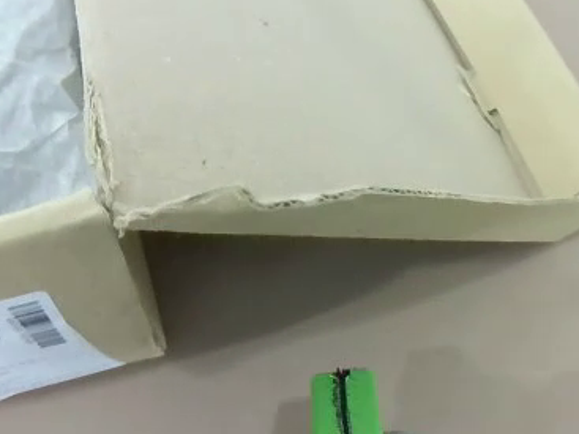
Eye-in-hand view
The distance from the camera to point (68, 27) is 192 millimetres.
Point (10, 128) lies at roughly 165 millimetres from the camera.
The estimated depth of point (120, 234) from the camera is 101 millimetres.
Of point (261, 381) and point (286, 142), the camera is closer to point (286, 142).
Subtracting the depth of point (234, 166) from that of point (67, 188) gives 44 millimetres.
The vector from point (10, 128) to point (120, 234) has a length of 92 millimetres.
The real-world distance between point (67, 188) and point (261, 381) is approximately 96 millimetres.
